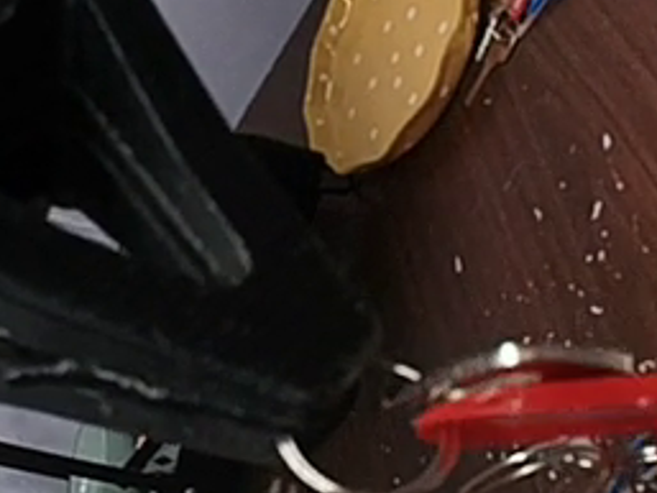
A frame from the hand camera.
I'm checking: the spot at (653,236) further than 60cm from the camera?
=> No
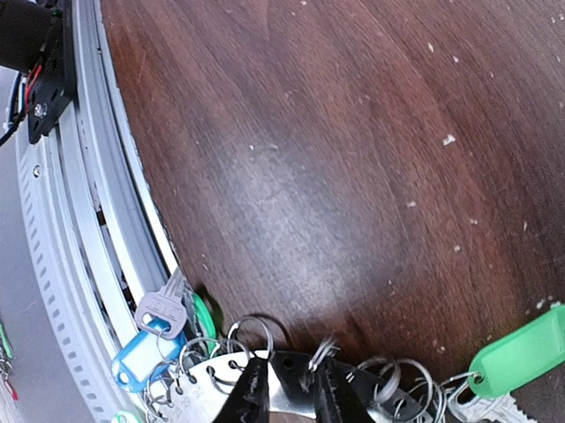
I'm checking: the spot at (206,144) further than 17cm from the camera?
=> No
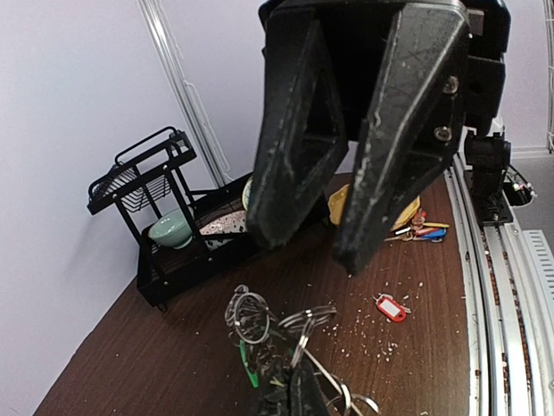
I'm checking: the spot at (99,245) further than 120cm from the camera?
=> No
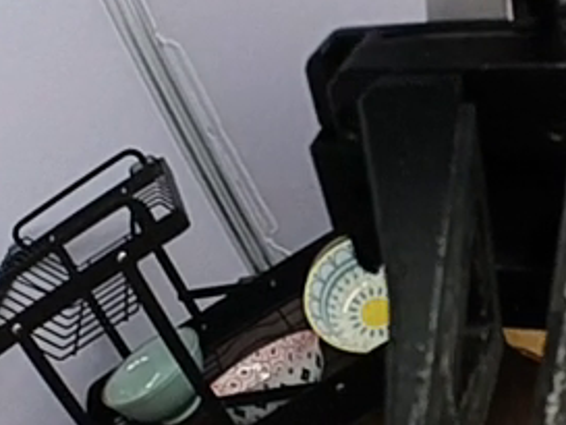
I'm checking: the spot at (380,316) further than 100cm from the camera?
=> No
